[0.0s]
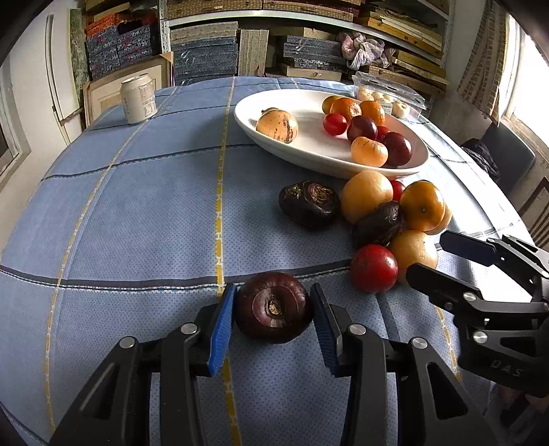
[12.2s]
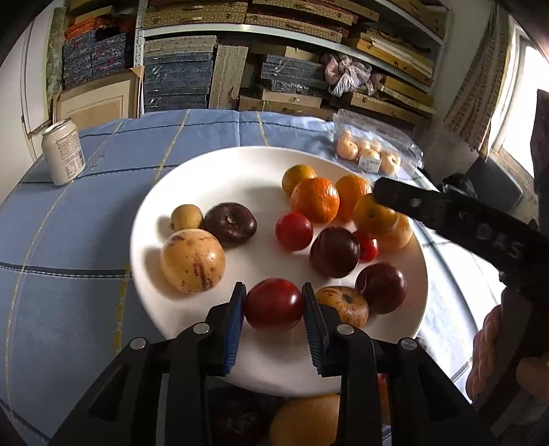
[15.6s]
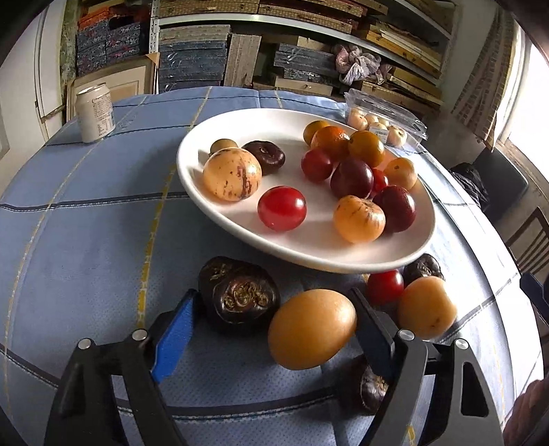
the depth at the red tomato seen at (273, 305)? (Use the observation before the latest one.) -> Roughly 10.0 cm.
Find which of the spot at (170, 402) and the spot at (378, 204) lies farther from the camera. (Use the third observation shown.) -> The spot at (378, 204).
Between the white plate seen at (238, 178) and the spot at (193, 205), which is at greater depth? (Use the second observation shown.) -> The white plate seen at (238, 178).
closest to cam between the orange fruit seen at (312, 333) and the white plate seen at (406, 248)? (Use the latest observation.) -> The orange fruit.
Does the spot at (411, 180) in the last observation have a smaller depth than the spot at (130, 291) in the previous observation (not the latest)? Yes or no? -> No.
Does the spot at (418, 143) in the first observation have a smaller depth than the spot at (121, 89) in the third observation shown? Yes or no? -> Yes.
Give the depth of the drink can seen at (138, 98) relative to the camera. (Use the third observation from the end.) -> Roughly 27.3 cm.
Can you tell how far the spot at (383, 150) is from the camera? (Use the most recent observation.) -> Roughly 19.1 cm.
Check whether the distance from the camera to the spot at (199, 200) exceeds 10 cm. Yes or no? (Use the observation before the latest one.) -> Yes.
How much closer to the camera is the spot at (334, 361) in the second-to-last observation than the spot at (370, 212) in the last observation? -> 7.6 cm.
